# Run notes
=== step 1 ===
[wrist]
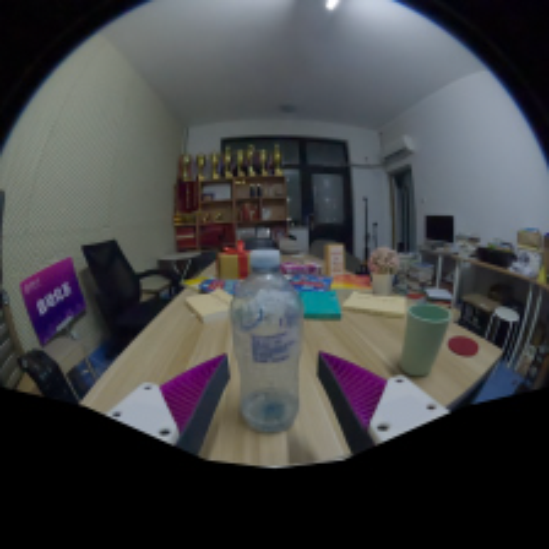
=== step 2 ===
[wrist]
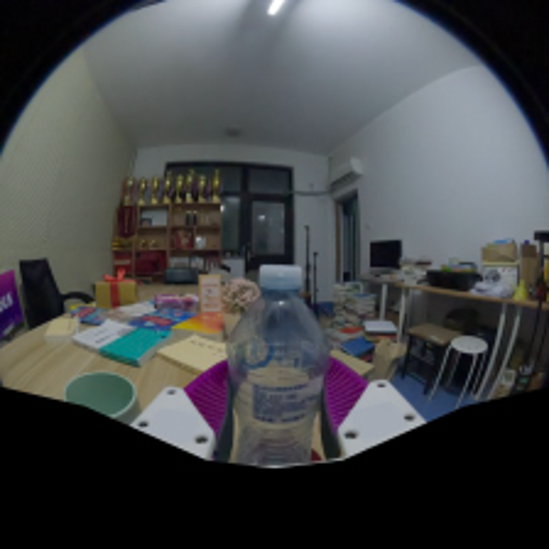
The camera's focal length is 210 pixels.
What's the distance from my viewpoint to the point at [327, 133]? 3.00m
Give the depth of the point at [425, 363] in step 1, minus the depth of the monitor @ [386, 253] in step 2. -2.20m
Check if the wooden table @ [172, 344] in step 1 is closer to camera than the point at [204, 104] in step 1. Yes
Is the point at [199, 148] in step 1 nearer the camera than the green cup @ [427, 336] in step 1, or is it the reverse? The green cup @ [427, 336] in step 1
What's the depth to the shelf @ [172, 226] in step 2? 2.98m
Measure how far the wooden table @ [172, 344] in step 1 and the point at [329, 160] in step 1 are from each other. 4.04m
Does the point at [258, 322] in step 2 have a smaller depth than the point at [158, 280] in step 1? Yes
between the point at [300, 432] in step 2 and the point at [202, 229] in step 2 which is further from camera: The point at [202, 229] in step 2
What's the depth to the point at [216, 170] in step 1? 3.18m
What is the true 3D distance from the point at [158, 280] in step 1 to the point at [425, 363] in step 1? 2.88m
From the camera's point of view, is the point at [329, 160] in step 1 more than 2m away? Yes
